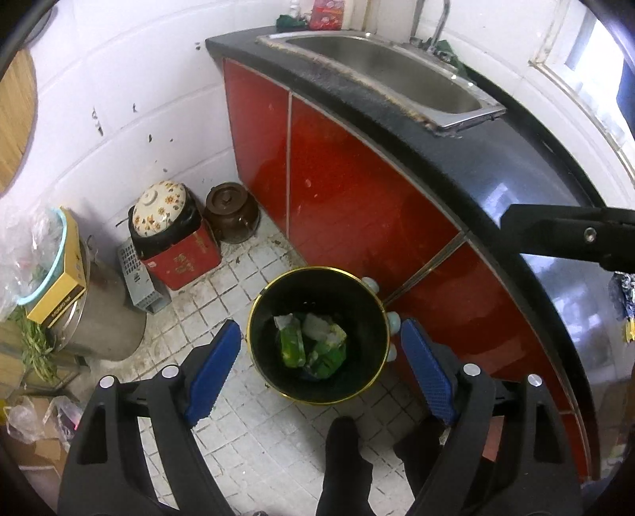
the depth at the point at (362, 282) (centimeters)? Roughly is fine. That's 43 centimeters.
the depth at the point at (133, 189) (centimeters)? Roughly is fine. That's 67 centimeters.
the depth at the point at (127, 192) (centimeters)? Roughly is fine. That's 66 centimeters.
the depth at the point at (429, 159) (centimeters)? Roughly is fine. That's 22 centimeters.
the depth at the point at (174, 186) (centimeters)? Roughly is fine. That's 69 centimeters.
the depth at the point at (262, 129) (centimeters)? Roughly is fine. That's 56 centimeters.
